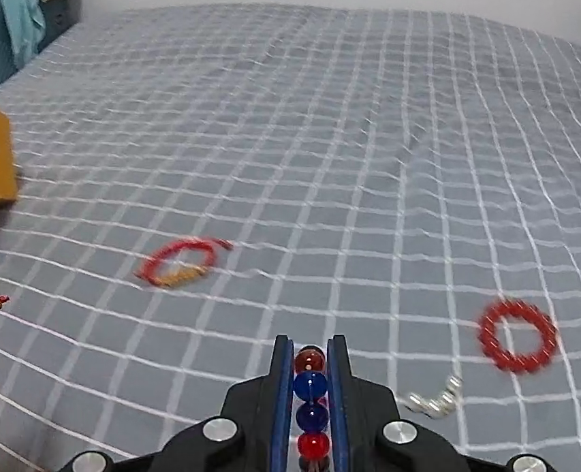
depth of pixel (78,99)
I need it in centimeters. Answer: About 75.4 cm
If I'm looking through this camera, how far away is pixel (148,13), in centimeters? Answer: About 105.0 cm
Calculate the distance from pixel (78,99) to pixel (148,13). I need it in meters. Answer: About 0.468 m
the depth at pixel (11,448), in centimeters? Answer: About 23.4 cm
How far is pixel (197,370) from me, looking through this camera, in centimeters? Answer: About 29.0 cm
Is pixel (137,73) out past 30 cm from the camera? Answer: Yes
